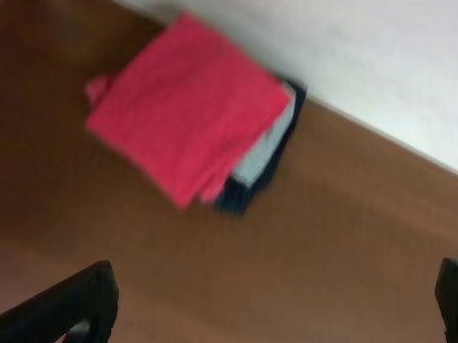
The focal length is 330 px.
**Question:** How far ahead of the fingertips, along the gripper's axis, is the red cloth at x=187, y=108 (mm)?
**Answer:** 374 millimetres.

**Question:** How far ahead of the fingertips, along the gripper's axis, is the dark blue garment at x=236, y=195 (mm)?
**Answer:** 363 millimetres.

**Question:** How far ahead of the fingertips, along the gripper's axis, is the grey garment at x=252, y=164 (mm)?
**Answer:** 365 millimetres.

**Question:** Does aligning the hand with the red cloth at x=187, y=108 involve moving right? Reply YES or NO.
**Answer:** NO.

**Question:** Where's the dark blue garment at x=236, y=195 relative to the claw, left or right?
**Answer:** Left.

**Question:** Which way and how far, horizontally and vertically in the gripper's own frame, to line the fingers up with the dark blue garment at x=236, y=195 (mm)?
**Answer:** Left 67 millimetres; down 201 millimetres.

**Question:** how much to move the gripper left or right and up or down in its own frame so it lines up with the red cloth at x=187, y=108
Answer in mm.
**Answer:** Left 128 millimetres; down 65 millimetres.

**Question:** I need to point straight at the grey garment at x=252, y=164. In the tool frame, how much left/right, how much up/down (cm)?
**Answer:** Left 4.0 centimetres; down 14.7 centimetres.

